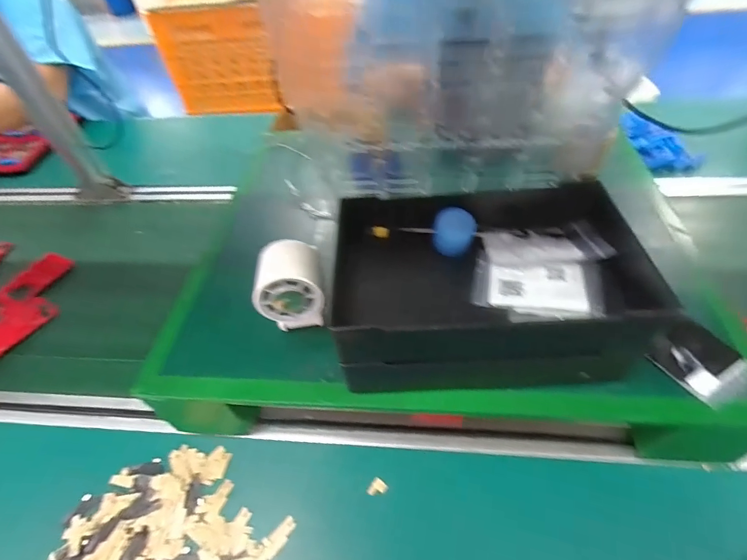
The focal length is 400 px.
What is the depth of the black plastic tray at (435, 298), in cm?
38.4
